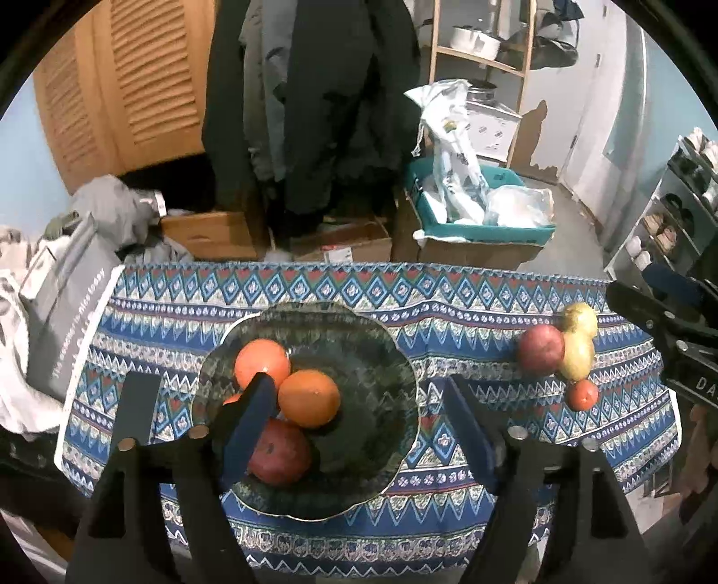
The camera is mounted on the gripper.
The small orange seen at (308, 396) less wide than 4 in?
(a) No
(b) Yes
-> b
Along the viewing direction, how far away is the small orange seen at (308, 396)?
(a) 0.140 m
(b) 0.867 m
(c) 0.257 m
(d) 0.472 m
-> c
